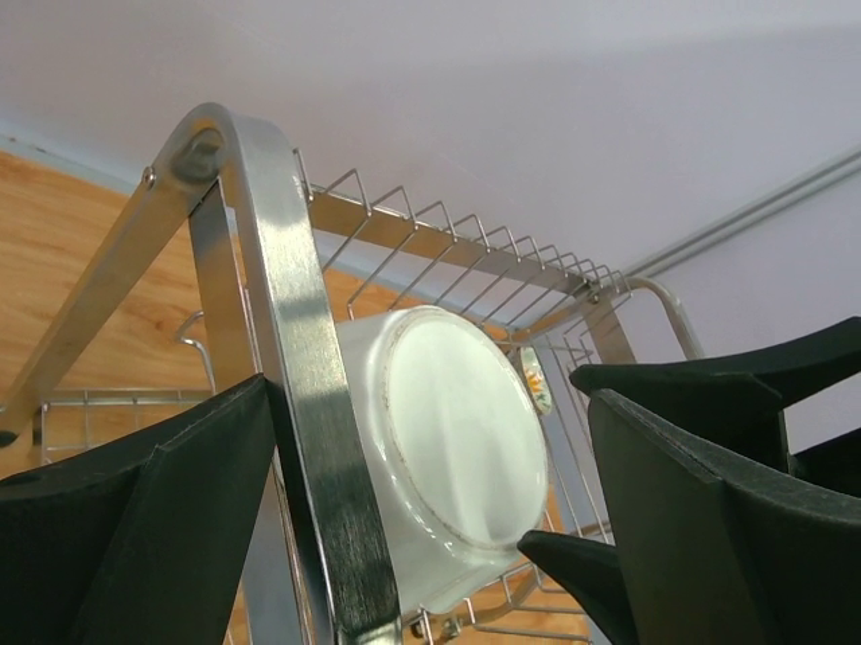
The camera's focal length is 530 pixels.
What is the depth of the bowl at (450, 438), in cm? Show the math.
Real size ≈ 11.7 cm
Opposite edges: (419, 306), (488, 583)
Apparent size = sqrt((488 - 419)^2 + (583 - 306)^2) = 285 px
Depth = focal length * real size / apparent size = 530 * 11.7 / 285 = 21.8 cm
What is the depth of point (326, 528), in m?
0.122
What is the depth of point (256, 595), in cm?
15.8
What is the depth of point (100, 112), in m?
0.526
